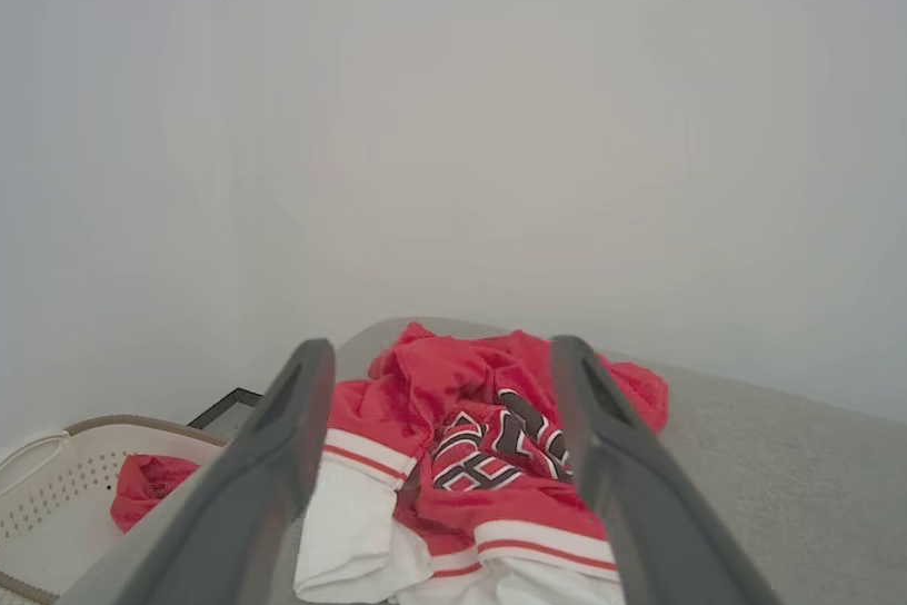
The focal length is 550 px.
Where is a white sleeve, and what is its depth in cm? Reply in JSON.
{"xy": [365, 559], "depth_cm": 27.0}
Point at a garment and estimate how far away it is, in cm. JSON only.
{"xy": [454, 532], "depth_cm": 28.5}
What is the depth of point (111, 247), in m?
0.692
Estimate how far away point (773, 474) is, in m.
0.339
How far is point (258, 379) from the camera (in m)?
0.940
